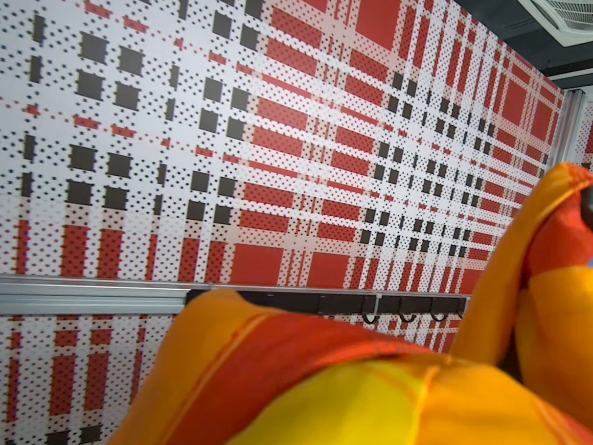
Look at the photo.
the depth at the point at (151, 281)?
42.7 cm, roughly.
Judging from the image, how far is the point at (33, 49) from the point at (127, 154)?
About 10.6 cm.
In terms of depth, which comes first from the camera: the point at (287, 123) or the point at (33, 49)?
That's the point at (33, 49).
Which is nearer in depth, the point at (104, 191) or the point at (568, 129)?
It looks like the point at (104, 191) is nearer.
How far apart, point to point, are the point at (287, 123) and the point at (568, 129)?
About 68.8 cm apart.
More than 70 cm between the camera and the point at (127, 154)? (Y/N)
N.
